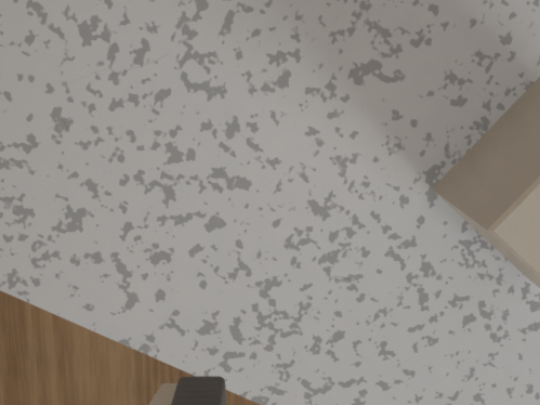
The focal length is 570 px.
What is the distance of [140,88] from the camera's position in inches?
8.06

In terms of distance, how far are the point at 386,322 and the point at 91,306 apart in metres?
0.117

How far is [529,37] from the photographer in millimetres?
203

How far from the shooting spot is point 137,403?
0.773 feet

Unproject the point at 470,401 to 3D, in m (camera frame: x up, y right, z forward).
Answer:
(-0.084, 0.085, 0.239)

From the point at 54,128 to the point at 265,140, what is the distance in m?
0.076

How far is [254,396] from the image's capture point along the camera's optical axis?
0.774 feet

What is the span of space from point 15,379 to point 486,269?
19.4 cm

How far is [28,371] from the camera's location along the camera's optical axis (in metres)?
0.231

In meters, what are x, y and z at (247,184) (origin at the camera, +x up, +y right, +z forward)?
(0.007, -0.008, 0.214)

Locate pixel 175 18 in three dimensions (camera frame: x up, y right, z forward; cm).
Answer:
(6.4, -3.3, 19.9)

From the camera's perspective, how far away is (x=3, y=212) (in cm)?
21.5

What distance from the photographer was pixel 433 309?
22.8 centimetres

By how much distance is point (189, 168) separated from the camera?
21.2cm

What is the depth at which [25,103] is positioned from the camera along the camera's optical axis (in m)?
0.205
